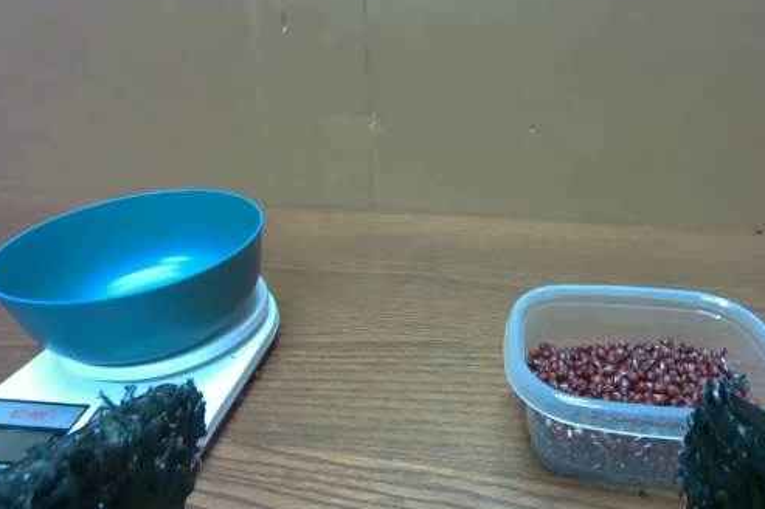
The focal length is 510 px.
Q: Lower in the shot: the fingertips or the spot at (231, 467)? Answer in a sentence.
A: The spot at (231, 467) is lower in the shot.
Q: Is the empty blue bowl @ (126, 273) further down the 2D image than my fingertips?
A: No.
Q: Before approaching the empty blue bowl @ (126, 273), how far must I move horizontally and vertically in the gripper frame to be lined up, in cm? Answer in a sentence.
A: The alignment correction needed for the empty blue bowl @ (126, 273) in the gripper frame is 26.5 centimeters to the left and 13.2 centimeters down.
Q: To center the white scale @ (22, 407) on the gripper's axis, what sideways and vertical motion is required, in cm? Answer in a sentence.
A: To line the gripper up with the white scale @ (22, 407) in its own frame, it should move 26.9 centimeters to the left and 16.2 centimeters down.
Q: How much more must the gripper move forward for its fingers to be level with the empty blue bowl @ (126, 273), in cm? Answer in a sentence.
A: Along the gripper's pointing direction, the empty blue bowl @ (126, 273) lies ahead of the fingertips by 28.0 centimeters.
